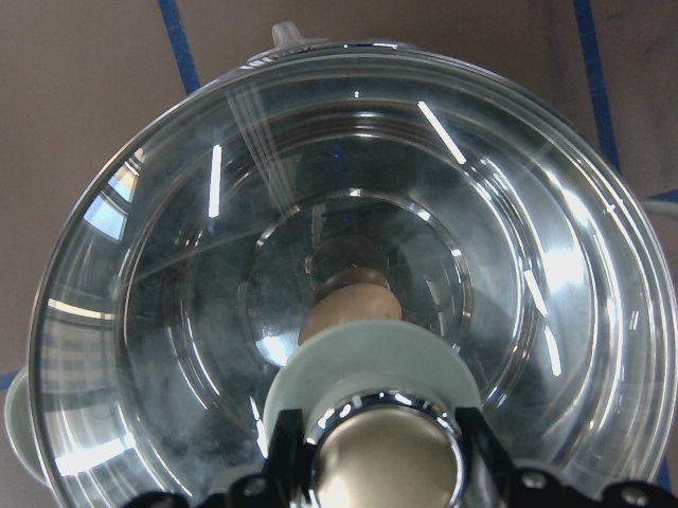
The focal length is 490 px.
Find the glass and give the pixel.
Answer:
(428,269)

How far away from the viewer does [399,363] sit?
152 mm

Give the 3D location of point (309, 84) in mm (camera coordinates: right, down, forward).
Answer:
(-13, -60, 177)

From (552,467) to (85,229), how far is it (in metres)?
0.214

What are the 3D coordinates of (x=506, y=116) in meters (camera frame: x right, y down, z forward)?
(0.058, -0.048, 0.176)

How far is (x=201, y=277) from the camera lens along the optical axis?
0.775 ft

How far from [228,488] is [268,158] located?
13.5cm

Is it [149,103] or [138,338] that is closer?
[138,338]

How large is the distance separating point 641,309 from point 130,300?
20.1 cm

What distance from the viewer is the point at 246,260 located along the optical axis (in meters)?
0.247

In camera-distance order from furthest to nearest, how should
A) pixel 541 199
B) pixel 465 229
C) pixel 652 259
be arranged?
pixel 465 229 → pixel 541 199 → pixel 652 259

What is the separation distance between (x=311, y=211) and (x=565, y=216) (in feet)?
0.379

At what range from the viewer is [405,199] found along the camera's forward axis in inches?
9.57

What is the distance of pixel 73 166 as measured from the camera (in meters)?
0.306

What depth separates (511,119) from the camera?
0.177 meters

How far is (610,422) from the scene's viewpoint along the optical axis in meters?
0.197

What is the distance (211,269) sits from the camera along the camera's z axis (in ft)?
0.780

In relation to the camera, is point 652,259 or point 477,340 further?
point 477,340
